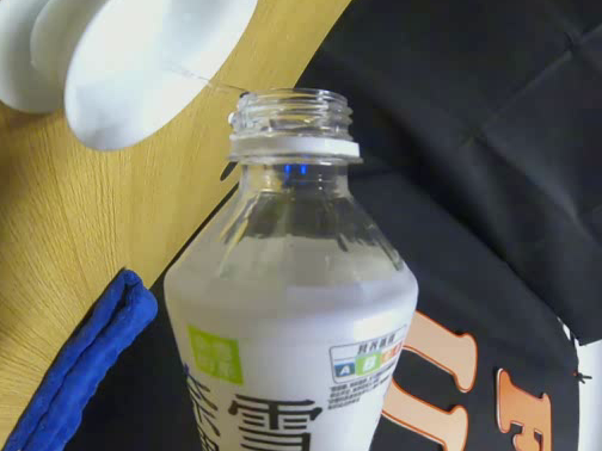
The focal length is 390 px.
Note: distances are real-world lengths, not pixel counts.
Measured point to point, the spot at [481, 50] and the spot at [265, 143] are 96.6 centimetres apart.
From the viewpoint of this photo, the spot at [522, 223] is 88.0 centimetres away.
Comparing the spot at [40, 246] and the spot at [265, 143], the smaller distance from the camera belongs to the spot at [265, 143].
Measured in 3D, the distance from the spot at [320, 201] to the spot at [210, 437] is 6.7 centimetres.
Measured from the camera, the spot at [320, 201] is 7.8 centimetres away.
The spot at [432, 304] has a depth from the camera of 74.0 centimetres.
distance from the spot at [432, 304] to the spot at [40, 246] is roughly 72.0 centimetres
